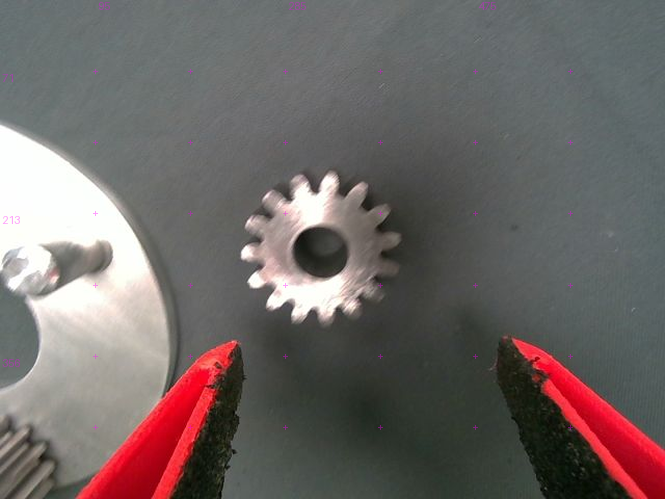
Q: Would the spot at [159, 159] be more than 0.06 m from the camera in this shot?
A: Yes.
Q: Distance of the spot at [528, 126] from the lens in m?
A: 0.123
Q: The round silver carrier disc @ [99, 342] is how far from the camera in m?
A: 0.135
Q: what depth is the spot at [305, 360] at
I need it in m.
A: 0.143
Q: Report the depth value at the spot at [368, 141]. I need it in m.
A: 0.124
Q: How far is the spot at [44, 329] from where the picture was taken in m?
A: 0.134
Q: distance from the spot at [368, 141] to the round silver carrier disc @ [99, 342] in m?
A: 0.112
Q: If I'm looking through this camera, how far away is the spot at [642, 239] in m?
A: 0.132
